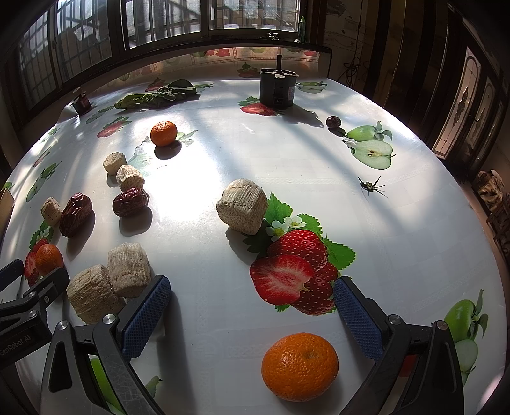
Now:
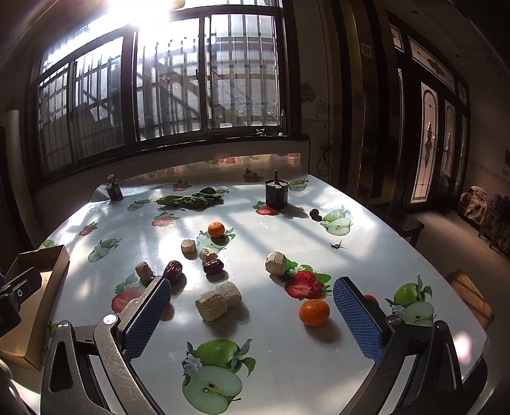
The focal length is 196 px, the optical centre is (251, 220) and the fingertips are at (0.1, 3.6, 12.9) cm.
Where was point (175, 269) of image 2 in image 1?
[72, 211]
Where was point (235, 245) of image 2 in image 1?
[185, 158]
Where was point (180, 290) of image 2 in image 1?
[79, 247]
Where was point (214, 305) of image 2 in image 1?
[88, 306]
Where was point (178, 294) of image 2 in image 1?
[75, 254]
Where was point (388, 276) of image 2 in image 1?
[444, 278]
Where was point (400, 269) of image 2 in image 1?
[464, 269]
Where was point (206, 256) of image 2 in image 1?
[121, 183]
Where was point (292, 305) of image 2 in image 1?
[258, 323]
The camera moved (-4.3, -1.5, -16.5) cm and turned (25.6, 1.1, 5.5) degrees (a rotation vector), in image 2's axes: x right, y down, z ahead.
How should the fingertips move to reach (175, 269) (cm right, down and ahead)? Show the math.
Match in image 1: (72, 211)
Lens distortion: too large to triangulate
Estimated depth ≈ 27.1 cm
Right of the camera ≈ -11.4 cm
Down from the camera ≈ 7.3 cm
Offset = (right, down, depth) - fingertips = (-11.4, 7.3, 27.1) - (0.1, 3.6, 12.9) = (-11.5, 3.7, 14.2) cm
Would closing now pinch that exact spot? no
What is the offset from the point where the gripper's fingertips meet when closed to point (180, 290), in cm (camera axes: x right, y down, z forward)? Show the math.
Match in image 1: (79, 247)
Lens distortion: too large to triangulate
Estimated depth ≈ 25.9 cm
Right of the camera ≈ -10.4 cm
Down from the camera ≈ 10.2 cm
Offset = (right, down, depth) - fingertips = (-10.4, 10.2, 25.9) - (0.1, 3.6, 12.9) = (-10.5, 6.6, 13.0) cm
Would closing now pinch that exact spot? no
